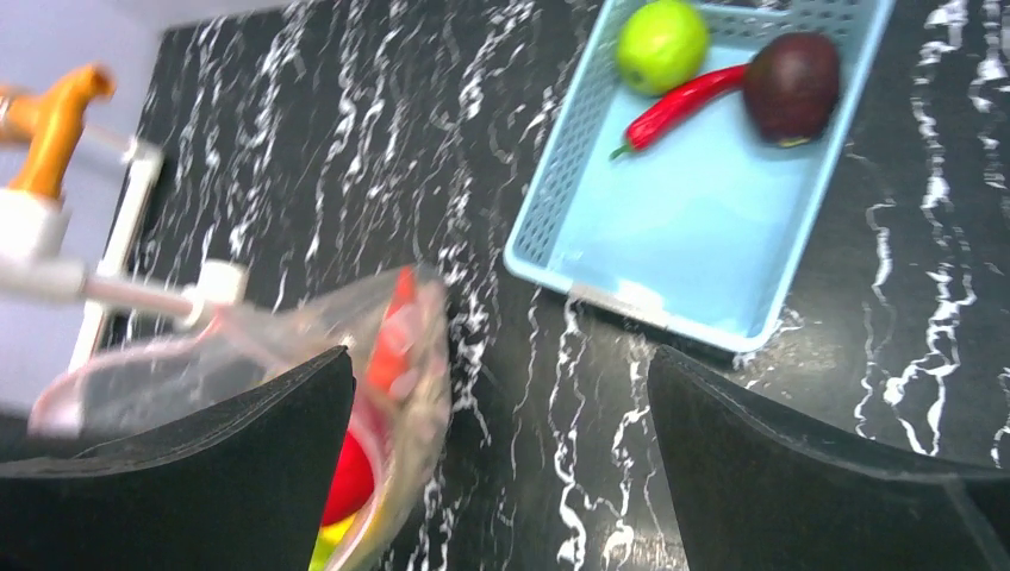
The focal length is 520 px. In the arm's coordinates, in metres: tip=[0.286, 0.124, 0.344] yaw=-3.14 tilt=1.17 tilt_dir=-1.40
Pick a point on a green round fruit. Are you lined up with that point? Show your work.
Green round fruit: pixel (664, 35)
Going straight down, the gripper lands at: (639, 406)
Error right in the image ≈ 0.054 m
Error up in the image ≈ 0.305 m
Image right, in the arm's axes = (cos(yaw), sin(yaw)) = (cos(-3.14), sin(-3.14)) = (-1.000, -0.002)
Image up, in the arm's axes = (-sin(yaw), cos(yaw)) = (0.002, -1.000)
Move = error right × image right + error up × image up = 0.054 × (-1.000, -0.002) + 0.305 × (0.002, -1.000) = (-0.053, -0.305) m
Goal = tip + move = (0.286, 0.124) + (-0.053, -0.305) = (0.233, -0.181) m
Length of the move = √((-0.053)² + (-0.305)²) = 0.310 m
Lined up (within 0.02 m)? 0.310 ≥ 0.02, so no
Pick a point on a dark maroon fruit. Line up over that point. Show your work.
Dark maroon fruit: pixel (793, 71)
Going straight down, the gripper lands at: (639, 406)
Error right in the image ≈ 0.145 m
Error up in the image ≈ 0.244 m
Image right, in the arm's axes = (cos(yaw), sin(yaw)) = (cos(-3.14), sin(-3.14)) = (-1.000, -0.002)
Image up, in the arm's axes = (-sin(yaw), cos(yaw)) = (0.002, -1.000)
Move = error right × image right + error up × image up = 0.145 × (-1.000, -0.002) + 0.244 × (0.002, -1.000) = (-0.145, -0.244) m
Goal = tip + move = (0.286, 0.124) + (-0.145, -0.244) = (0.141, -0.120) m
Length of the move = √((-0.145)² + (-0.244)²) = 0.284 m
Already lined up (within 0.02 m)? 0.284 ≥ 0.02, so no
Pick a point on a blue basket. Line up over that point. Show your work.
Blue basket: pixel (661, 232)
Going straight down, the gripper lands at: (639, 406)
Error right in the image ≈ 0.033 m
Error up in the image ≈ 0.154 m
Image right, in the arm's axes = (cos(yaw), sin(yaw)) = (cos(-3.14), sin(-3.14)) = (-1.000, -0.002)
Image up, in the arm's axes = (-sin(yaw), cos(yaw)) = (0.002, -1.000)
Move = error right × image right + error up × image up = 0.033 × (-1.000, -0.002) + 0.154 × (0.002, -1.000) = (-0.033, -0.154) m
Goal = tip + move = (0.286, 0.124) + (-0.033, -0.154) = (0.253, -0.030) m
Length of the move = √((-0.033)² + (-0.154)²) = 0.157 m
Already lined up (within 0.02 m)? 0.157 ≥ 0.02, so no
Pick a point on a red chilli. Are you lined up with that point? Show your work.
Red chilli: pixel (689, 98)
Going straight down, the gripper lands at: (639, 406)
Error right in the image ≈ 0.069 m
Error up in the image ≈ 0.268 m
Image right, in the arm's axes = (cos(yaw), sin(yaw)) = (cos(-3.14), sin(-3.14)) = (-1.000, -0.002)
Image up, in the arm's axes = (-sin(yaw), cos(yaw)) = (0.002, -1.000)
Move = error right × image right + error up × image up = 0.069 × (-1.000, -0.002) + 0.268 × (0.002, -1.000) = (-0.068, -0.268) m
Goal = tip + move = (0.286, 0.124) + (-0.068, -0.268) = (0.218, -0.144) m
Length of the move = √((-0.068)² + (-0.268)²) = 0.276 m
Lined up (within 0.02 m)? 0.276 ≥ 0.02, so no
